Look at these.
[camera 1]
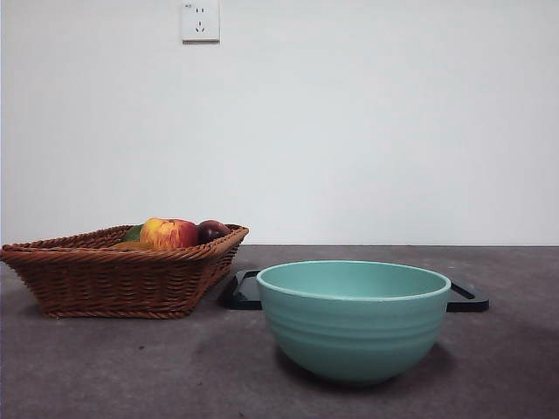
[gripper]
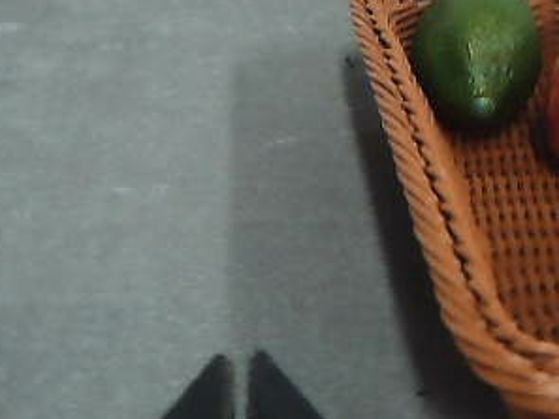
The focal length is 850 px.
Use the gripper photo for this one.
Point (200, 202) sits 362 mm from the camera.
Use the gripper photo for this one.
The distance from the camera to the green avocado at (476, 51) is 358 mm.
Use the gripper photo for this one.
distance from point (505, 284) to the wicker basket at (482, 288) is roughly 79 mm
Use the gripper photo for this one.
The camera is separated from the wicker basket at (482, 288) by 228 mm.
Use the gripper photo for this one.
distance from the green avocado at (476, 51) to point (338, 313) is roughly 131 mm
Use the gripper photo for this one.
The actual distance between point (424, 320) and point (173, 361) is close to 88 mm.
